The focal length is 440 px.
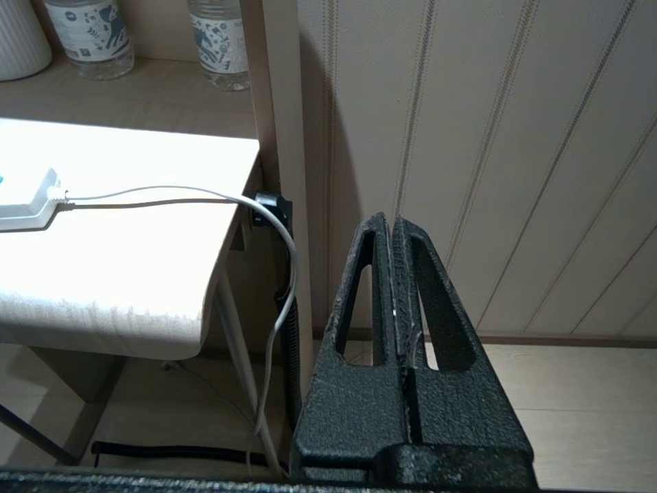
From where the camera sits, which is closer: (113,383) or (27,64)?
(27,64)

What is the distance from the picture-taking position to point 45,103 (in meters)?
0.481

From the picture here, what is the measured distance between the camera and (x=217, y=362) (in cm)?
109.9

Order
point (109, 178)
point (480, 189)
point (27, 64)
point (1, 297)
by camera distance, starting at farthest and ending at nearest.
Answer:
point (480, 189) → point (27, 64) → point (109, 178) → point (1, 297)

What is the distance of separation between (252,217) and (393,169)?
374mm

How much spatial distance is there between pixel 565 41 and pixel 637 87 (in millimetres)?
144

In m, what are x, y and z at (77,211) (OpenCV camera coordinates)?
(-0.202, -0.029, 0.370)

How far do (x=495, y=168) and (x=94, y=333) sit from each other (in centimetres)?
63.2

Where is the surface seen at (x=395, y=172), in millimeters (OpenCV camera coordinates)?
(114, -124, 743)

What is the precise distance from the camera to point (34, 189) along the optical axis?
13.66 inches

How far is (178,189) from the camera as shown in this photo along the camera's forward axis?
1.275ft

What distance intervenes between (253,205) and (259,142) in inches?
3.37

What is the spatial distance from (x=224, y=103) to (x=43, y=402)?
2.972 feet

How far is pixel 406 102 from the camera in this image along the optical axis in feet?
2.108

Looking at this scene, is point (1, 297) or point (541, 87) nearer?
point (1, 297)

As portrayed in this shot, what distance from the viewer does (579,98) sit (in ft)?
2.048

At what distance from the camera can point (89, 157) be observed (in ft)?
1.374

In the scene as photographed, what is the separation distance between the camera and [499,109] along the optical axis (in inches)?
25.35

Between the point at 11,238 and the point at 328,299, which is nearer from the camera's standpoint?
the point at 11,238

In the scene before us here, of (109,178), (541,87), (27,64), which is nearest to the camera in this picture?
(109,178)

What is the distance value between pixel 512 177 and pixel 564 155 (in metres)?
0.086

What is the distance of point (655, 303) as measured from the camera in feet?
3.294

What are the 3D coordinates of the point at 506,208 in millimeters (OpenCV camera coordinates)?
(328, -70, 793)
